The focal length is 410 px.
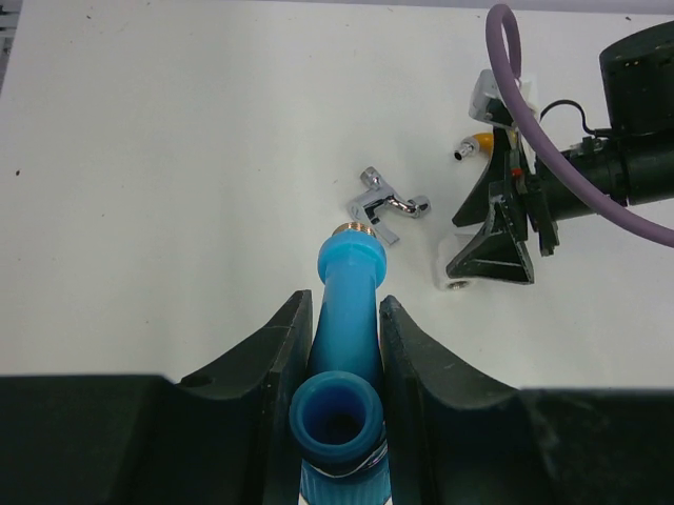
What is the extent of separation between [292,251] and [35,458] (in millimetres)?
400

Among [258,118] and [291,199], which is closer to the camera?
[291,199]

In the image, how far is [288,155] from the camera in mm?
481

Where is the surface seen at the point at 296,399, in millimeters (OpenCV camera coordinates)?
(-10, 32, 90)

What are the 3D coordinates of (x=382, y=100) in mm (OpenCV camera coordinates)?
(53, -201, 539)

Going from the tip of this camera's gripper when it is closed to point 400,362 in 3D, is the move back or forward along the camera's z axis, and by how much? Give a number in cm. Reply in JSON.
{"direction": "back", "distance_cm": 6.3}

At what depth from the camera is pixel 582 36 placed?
66.0 cm

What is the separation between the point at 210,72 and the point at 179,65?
3.9 cm

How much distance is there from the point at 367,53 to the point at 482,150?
0.707ft

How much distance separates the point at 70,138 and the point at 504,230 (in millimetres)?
462

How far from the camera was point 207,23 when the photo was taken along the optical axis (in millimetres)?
555

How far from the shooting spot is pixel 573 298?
1.490 feet

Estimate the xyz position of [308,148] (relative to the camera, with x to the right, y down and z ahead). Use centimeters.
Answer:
(-4.1, -12.4, 48.9)

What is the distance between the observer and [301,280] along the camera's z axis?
417 millimetres

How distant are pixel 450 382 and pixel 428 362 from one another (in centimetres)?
1.3

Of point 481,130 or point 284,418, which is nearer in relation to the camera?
point 284,418

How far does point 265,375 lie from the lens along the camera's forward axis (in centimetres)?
7.9

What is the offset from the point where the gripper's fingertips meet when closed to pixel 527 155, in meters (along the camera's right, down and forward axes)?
(0.146, -0.097, 0.177)

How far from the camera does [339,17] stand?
0.60m

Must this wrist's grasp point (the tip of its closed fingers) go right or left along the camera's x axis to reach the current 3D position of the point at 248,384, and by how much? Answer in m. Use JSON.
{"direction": "left", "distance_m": 0.018}

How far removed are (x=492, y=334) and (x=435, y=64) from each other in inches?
15.28

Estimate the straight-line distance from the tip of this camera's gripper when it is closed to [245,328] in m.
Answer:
0.26

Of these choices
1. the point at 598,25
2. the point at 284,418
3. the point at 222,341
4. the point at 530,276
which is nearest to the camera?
the point at 284,418

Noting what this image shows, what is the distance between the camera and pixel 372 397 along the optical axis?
9.5 cm

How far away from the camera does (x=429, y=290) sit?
0.43m

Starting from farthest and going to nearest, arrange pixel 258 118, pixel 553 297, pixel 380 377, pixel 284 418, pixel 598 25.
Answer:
pixel 598 25
pixel 258 118
pixel 553 297
pixel 380 377
pixel 284 418

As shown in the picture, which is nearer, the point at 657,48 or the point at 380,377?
the point at 380,377
